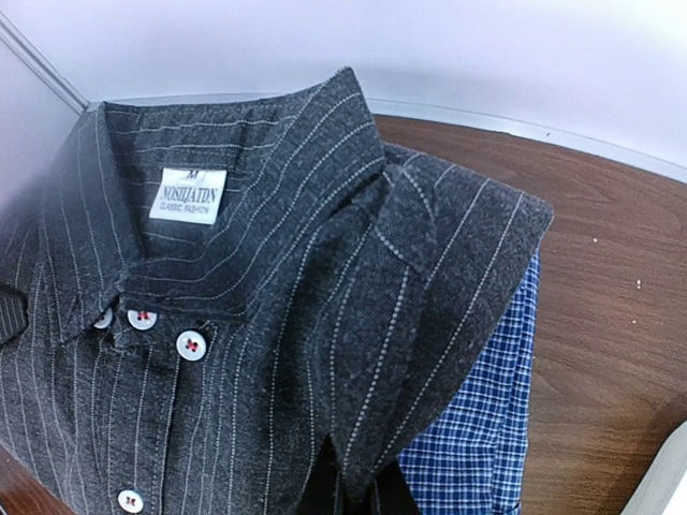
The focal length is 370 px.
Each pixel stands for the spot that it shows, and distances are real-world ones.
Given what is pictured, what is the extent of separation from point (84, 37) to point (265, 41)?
333 mm

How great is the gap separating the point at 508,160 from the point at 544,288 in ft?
0.43

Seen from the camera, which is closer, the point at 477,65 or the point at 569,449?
the point at 569,449

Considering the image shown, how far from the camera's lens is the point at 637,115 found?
0.27m

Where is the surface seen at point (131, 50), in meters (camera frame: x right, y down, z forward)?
(-0.318, -0.299, 0.408)

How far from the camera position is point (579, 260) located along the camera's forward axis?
0.28 metres

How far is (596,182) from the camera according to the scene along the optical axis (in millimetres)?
298

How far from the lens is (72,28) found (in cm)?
37.1

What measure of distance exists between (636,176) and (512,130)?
145 mm

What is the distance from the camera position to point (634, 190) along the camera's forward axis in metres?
0.29

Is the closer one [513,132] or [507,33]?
[507,33]

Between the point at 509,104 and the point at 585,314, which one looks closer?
the point at 585,314

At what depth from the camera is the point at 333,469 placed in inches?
2.82

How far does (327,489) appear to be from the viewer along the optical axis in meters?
0.06

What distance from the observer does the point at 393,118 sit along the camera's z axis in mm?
367

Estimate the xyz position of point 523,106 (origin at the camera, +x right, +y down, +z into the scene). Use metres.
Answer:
(0.182, -0.155, 0.329)

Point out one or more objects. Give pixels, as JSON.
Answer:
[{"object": "white label", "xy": [188, 193]}]

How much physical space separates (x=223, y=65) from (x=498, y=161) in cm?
35.4
